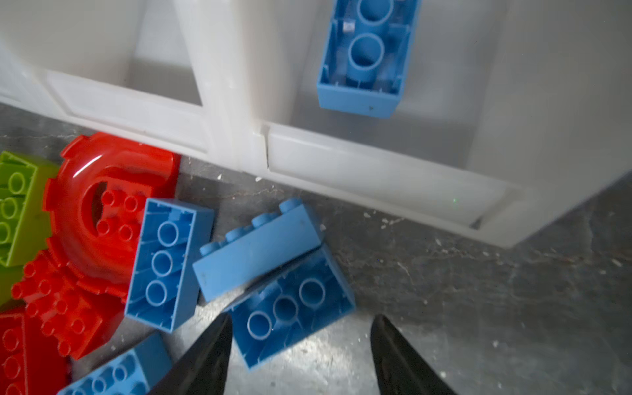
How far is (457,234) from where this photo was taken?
0.391 feet

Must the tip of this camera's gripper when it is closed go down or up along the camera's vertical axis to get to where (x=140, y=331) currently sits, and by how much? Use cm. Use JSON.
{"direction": "down", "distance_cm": 3.5}

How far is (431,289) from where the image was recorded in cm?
12.1

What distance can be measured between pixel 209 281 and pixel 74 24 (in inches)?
5.60

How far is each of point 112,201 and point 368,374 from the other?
0.178 metres

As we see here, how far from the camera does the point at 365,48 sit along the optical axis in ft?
0.277

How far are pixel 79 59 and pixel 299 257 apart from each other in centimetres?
15.5

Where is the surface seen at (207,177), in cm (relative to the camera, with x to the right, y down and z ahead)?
(-6.3, -1.2, 14.5)

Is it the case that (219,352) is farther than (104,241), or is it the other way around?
(104,241)

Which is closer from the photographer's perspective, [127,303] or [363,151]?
[363,151]

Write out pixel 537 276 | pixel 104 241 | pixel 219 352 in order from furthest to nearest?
1. pixel 104 241
2. pixel 537 276
3. pixel 219 352

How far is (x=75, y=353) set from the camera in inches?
5.39

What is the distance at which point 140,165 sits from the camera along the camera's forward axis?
0.140 meters

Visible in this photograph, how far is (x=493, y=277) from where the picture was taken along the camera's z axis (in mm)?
116

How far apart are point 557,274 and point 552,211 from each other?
70 mm

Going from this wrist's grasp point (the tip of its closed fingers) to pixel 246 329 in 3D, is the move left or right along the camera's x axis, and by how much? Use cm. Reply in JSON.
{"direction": "left", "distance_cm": 2.7}

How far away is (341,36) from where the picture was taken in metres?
0.091

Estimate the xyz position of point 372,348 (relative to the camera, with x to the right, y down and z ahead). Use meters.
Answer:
(0.029, 0.060, 0.094)

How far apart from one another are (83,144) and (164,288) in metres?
0.102

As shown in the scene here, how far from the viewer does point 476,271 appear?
0.385ft

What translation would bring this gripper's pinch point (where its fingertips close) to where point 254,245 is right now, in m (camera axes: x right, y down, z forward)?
(-0.022, -0.029, 0.012)

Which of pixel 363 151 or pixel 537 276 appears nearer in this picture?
pixel 363 151

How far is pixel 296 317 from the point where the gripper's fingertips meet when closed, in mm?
15

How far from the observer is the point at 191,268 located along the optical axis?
0.127 meters

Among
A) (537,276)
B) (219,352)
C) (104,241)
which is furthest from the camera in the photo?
(104,241)

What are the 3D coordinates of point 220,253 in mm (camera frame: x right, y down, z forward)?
(-41, 26, 109)

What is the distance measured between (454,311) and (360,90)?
4.62 inches
